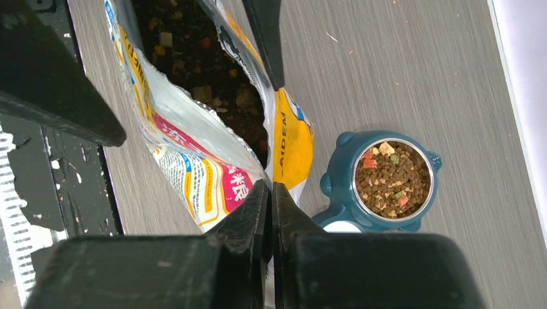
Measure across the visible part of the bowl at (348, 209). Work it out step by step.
Physical size ≈ 15.8 cm
Opposite edges: (325, 173), (435, 194)
Size in the image = √((435 - 325)² + (194 - 173)²) = 112 px
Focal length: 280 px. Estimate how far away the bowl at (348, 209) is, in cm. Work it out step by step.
Depth = focal length · physical size / size in the image = 280 · 15.8 / 112 = 39.5 cm
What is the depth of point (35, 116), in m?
0.105
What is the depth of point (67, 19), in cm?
38.0
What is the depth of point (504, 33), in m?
0.524
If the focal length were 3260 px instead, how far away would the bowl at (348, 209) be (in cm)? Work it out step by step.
Depth = focal length · physical size / size in the image = 3260 · 15.8 / 112 = 459.9 cm
